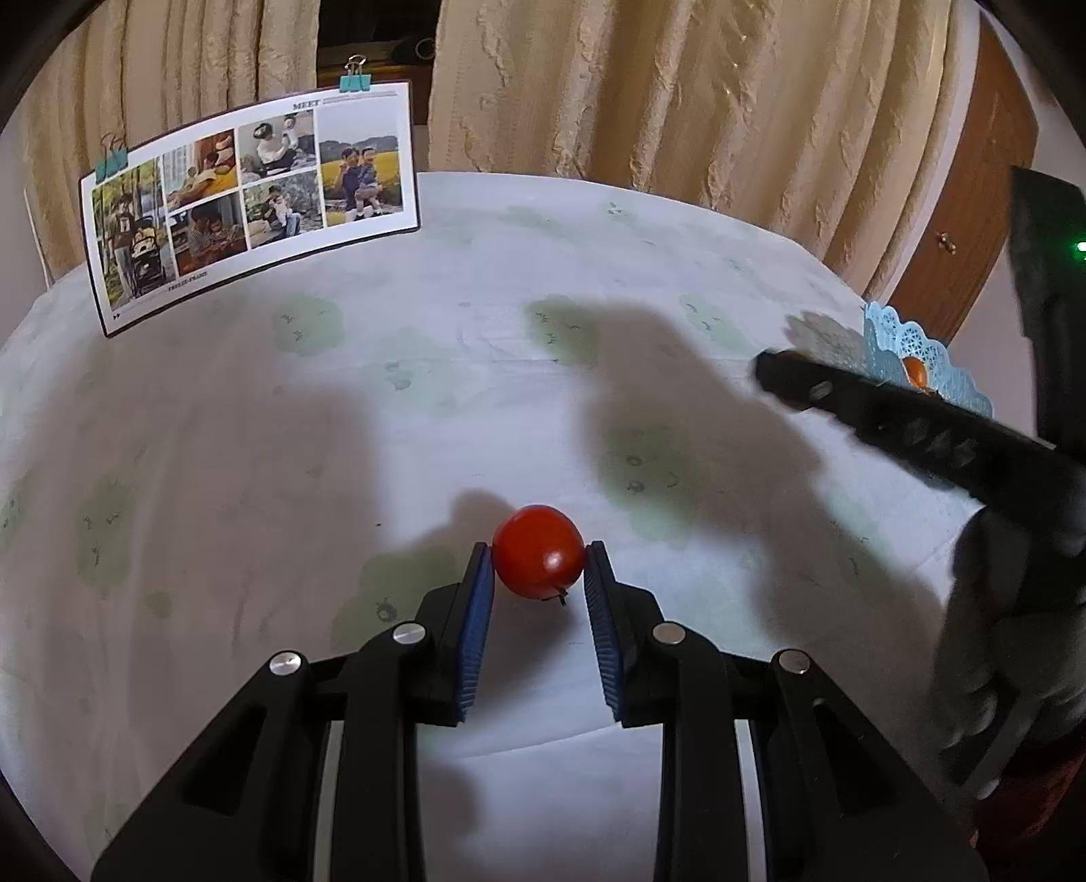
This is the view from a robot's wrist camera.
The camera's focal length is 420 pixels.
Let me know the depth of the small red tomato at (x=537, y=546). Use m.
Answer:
roughly 0.111 m
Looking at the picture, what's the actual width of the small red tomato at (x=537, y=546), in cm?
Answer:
roughly 2.6 cm
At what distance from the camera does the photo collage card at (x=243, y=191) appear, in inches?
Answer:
roughly 8.3 in
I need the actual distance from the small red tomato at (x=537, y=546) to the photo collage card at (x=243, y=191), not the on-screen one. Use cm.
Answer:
roughly 33.0 cm
